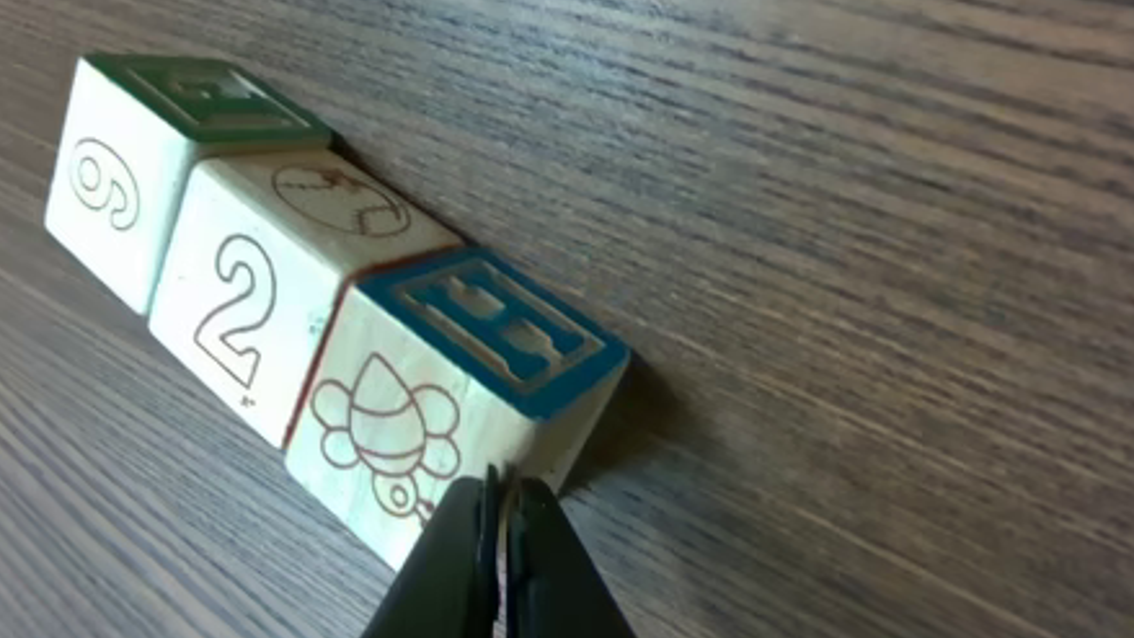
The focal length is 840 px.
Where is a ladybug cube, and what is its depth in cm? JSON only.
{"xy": [466, 378], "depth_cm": 9.5}
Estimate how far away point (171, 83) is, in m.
0.130
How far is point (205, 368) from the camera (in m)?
0.118
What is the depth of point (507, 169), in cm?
12.4
